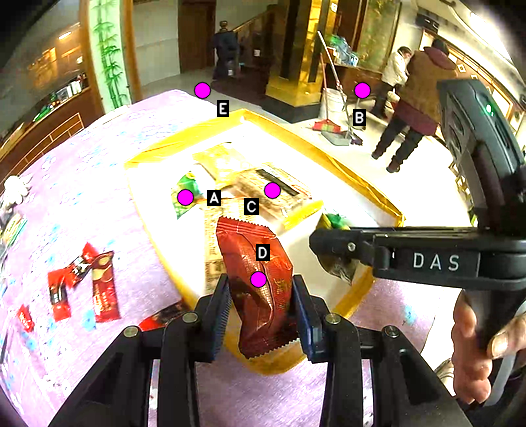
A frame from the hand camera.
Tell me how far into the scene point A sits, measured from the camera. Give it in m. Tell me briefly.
Approximately 0.23 metres.
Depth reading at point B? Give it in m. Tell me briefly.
Roughly 2.48 metres.
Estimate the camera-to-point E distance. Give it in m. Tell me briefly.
Roughly 2.52 metres.
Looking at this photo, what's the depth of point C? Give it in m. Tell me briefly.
Somewhere near 0.22 metres.
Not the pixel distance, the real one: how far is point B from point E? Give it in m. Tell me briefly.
That's roughly 2.61 metres.
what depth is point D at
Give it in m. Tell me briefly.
0.10 metres from the camera.
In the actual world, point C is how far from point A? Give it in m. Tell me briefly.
Around 0.11 metres.
